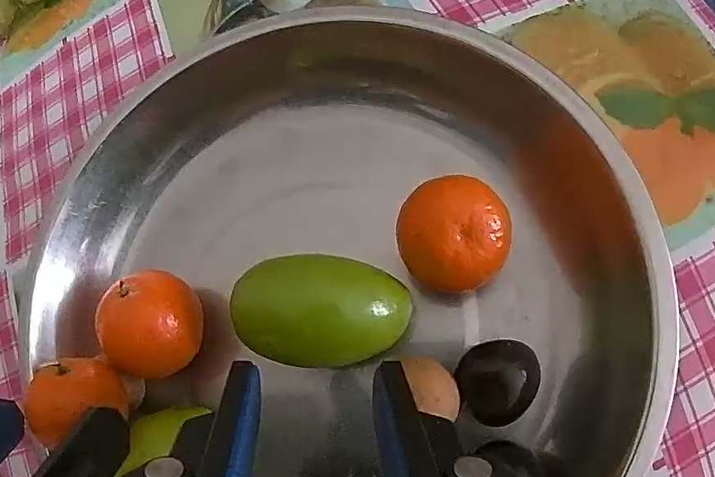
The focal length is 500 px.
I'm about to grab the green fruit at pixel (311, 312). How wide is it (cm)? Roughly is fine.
About 3 cm.
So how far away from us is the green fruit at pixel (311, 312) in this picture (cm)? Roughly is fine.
Approximately 15 cm.
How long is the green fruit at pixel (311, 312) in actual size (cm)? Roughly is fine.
6 cm.
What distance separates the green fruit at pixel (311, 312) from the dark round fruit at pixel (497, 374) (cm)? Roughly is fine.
6 cm
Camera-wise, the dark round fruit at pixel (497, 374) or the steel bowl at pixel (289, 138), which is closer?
That's the dark round fruit.
